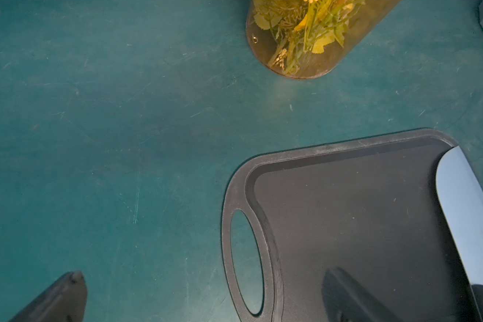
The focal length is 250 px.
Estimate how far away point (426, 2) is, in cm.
36.4
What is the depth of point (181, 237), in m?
0.264
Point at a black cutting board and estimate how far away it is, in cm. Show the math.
Location: (340, 204)
Edge pixels: (224, 261), (448, 231)
Apparent span = √((448 − 224)² + (261 − 231)²) = 226 px
Actual span ≈ 25.4 cm
Depth = focal length × actual span ÷ apparent span = 250 × 25.4 ÷ 226 = 28.1 cm
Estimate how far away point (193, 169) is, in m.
0.285
